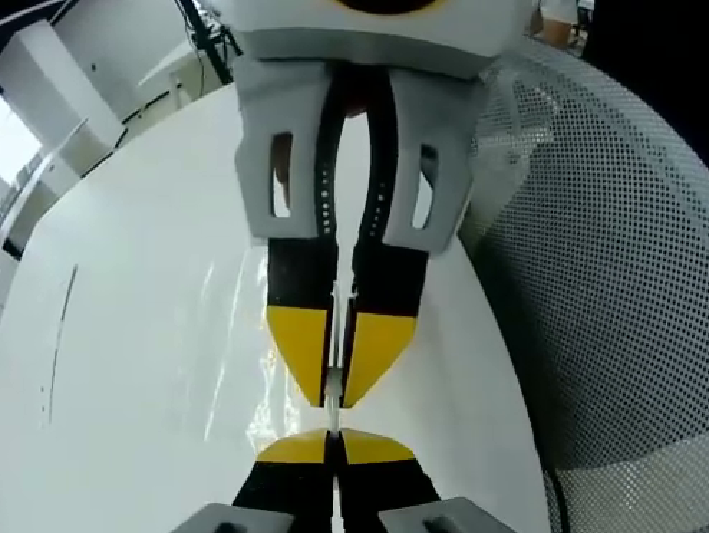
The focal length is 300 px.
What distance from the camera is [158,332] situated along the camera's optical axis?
26.7 cm

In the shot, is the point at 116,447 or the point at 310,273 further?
the point at 116,447

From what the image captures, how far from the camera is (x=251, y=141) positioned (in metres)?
0.093

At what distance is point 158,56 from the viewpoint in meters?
2.762

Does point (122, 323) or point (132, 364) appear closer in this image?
point (132, 364)

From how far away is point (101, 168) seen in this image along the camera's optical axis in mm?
623

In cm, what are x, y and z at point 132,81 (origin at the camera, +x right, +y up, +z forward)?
(-301.8, 272.6, 284.3)

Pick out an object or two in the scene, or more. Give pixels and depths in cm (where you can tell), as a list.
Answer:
- white table (135,417): 21.9 cm
- clear plastic zip bag (233,331)

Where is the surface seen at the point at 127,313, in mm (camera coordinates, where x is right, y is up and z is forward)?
(-275, -53, 292)

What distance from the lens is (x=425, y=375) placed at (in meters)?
0.200

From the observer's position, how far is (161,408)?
22.0 centimetres

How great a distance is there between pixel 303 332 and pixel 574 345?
0.211m

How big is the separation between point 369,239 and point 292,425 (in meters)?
0.162

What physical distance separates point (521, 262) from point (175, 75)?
2.373 metres

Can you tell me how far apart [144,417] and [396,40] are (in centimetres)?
33.5

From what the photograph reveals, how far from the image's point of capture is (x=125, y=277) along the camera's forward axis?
327 mm

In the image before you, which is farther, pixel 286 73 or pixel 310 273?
pixel 310 273

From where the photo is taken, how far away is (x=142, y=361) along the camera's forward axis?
25.2 cm
